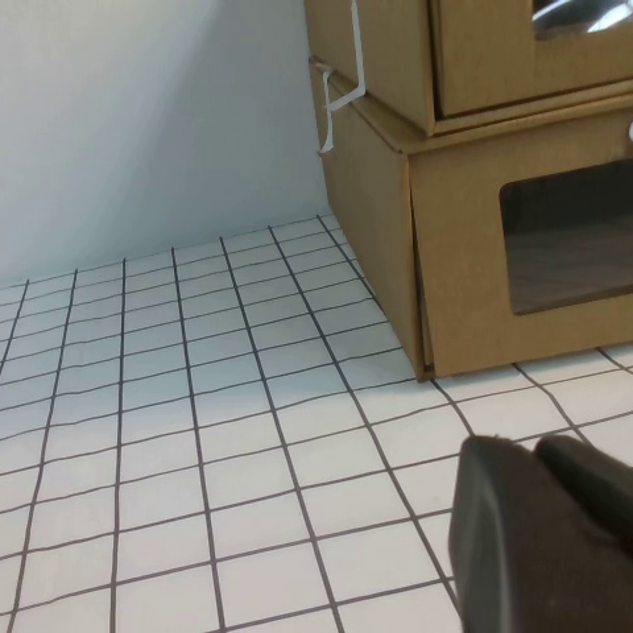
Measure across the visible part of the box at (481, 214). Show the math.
True size ≈ 13.9 cm
Edge pixels: (481, 127), (482, 368)
Size in pixels = √((482 − 481)² + (368 − 127)²) = 241 px
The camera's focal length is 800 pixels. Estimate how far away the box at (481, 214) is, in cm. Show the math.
Depth = focal length × true size / size in pixels = 800 × 13.9 / 241 = 46.1 cm
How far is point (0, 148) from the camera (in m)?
0.730
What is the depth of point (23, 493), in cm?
46.9
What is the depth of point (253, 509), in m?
0.411
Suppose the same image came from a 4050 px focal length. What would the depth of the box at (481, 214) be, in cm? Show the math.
Depth = focal length × true size / size in pixels = 4050 × 13.9 / 241 = 233.6 cm
